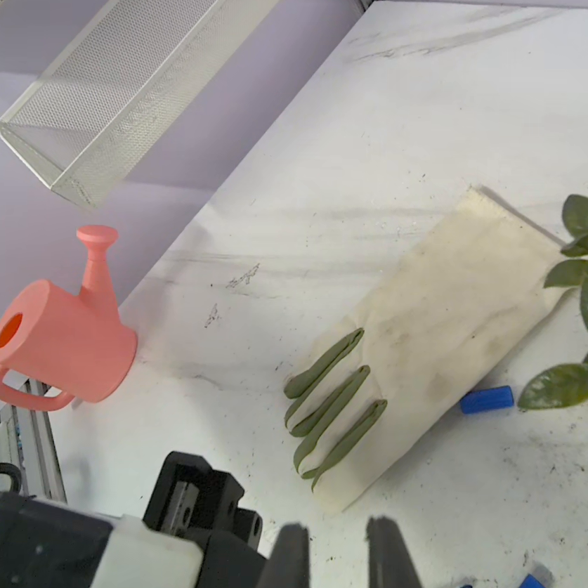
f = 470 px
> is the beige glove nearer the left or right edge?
Right.
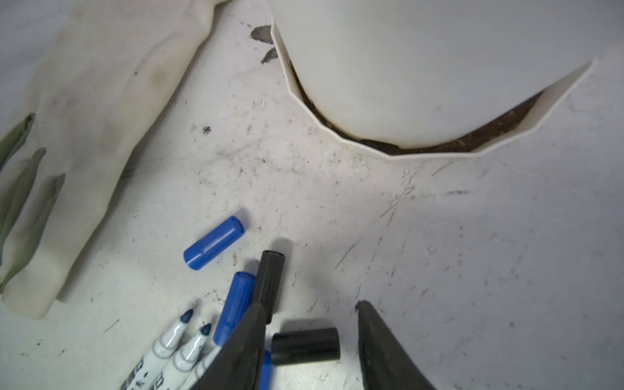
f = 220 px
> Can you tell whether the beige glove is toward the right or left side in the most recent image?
Left.
